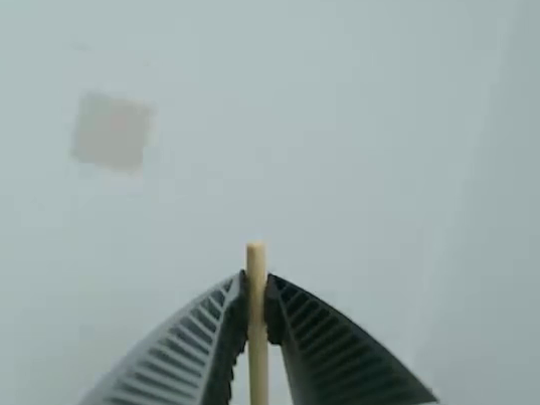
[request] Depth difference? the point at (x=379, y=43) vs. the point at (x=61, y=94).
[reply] 0.16 m
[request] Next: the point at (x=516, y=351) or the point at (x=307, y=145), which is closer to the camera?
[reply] the point at (x=307, y=145)
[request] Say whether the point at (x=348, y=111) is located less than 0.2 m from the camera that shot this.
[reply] no
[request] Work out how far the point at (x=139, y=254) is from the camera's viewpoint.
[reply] 0.42 m
